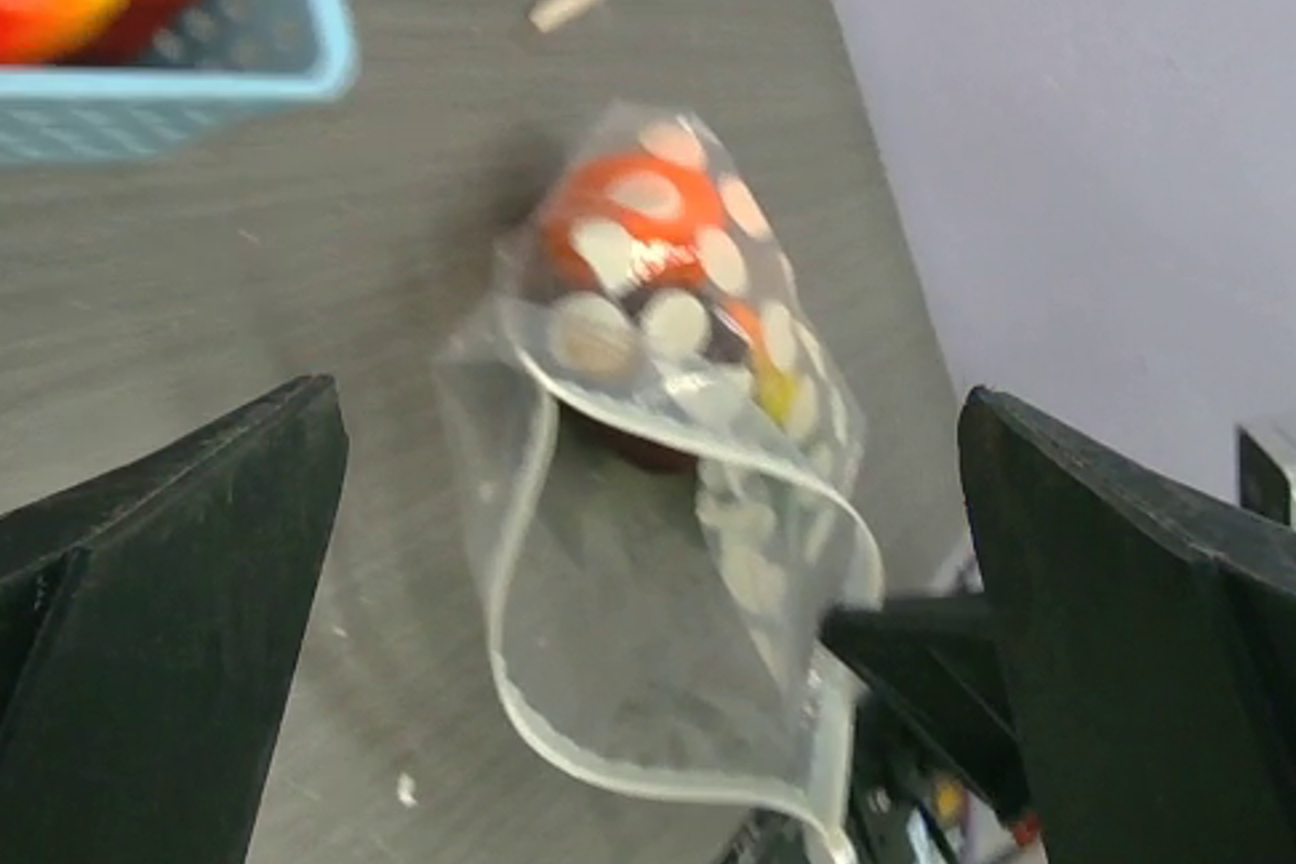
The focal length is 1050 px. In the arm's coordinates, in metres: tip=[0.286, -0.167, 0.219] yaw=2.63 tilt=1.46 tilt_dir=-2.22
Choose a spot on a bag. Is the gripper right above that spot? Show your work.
Bag: pixel (654, 422)
Spot straight below the gripper: (17, 587)
Gap right in the picture ≈ 0.129 m
Gap up in the picture ≈ 0.062 m
Picture right, in the arm's axes = (cos(yaw), sin(yaw)) = (cos(2.63), sin(2.63)) = (-0.872, 0.490)
Picture up, in the arm's axes = (-sin(yaw), cos(yaw)) = (-0.490, -0.872)
Move = gap right × picture right + gap up × picture up = 0.129 × (-0.872, 0.490) + 0.062 × (-0.490, -0.872) = (-0.143, 0.009) m
Target = tip + move = (0.286, -0.167) + (-0.143, 0.009) = (0.143, -0.158) m
Length of the move = √((-0.143)² + 0.009²) = 0.143 m
Lined up (within 0.02 m)? 0.143 ≥ 0.02, so no
